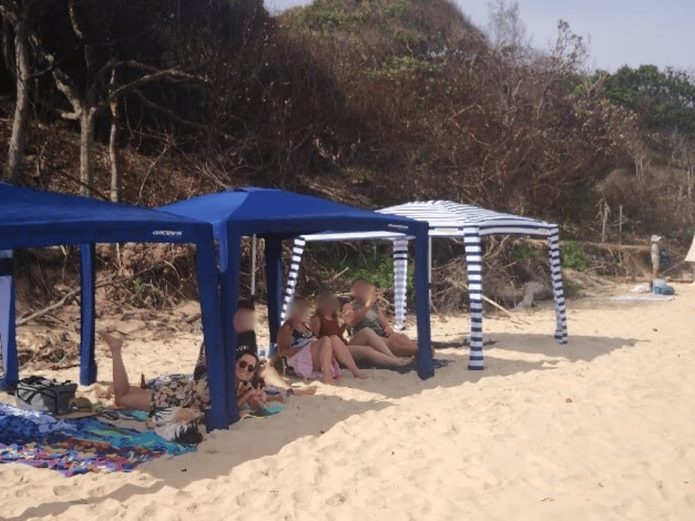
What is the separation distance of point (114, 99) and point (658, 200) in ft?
61.9

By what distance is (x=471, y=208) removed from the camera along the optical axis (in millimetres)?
9310

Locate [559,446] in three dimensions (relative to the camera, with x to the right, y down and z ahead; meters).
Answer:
(1.42, 1.24, 4.92)

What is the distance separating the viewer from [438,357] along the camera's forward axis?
29.1 ft

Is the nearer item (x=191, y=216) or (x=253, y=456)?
(x=253, y=456)

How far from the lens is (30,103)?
508 inches

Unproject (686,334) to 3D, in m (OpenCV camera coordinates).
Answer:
(4.86, 1.06, 10.52)

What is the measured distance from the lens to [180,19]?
14817mm

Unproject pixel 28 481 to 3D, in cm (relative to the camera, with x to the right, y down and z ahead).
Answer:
(-193, 134, 447)

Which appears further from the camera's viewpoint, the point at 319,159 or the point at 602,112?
the point at 602,112

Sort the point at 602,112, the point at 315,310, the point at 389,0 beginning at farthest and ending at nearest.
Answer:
the point at 389,0 > the point at 602,112 > the point at 315,310

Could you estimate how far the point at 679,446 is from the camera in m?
4.88

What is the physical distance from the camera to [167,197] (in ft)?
42.8

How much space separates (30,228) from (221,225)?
1621 mm

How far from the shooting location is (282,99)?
50.8 ft

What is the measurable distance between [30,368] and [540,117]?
17.1 m

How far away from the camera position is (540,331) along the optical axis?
11207 mm

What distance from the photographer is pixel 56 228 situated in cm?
455

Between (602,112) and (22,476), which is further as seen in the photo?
(602,112)

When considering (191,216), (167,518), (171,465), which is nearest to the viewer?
(167,518)

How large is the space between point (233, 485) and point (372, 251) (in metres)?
10.6

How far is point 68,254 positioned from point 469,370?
22.7ft

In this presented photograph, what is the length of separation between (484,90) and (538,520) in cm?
1849
